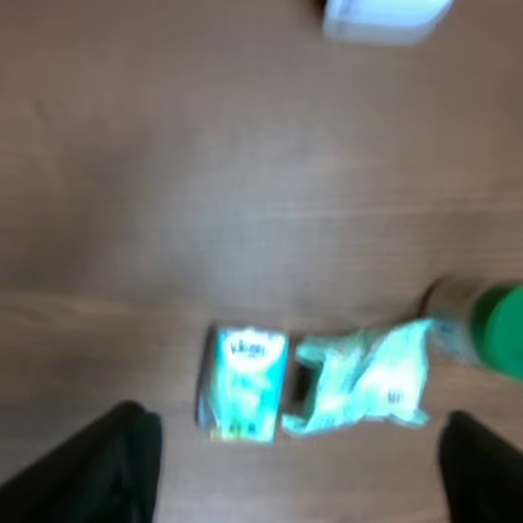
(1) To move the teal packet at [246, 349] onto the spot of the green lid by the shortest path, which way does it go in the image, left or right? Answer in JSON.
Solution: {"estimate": "right"}
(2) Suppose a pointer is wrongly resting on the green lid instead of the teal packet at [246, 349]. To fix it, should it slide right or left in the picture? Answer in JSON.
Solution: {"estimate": "left"}
